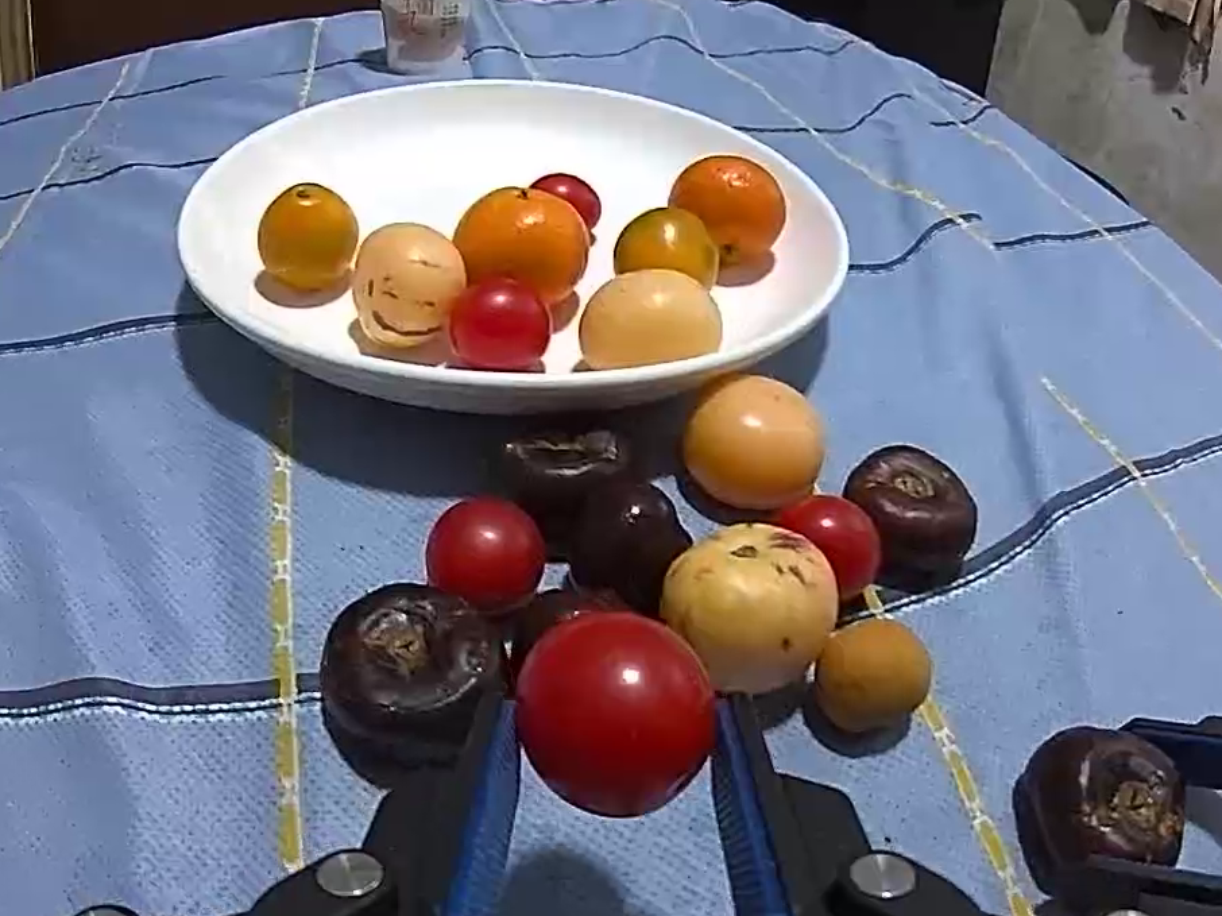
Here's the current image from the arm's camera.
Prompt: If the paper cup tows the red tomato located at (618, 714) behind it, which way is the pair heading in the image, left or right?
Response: left

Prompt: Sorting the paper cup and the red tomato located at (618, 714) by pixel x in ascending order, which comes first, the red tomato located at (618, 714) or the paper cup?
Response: the paper cup

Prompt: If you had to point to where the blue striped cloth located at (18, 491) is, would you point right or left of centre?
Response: left

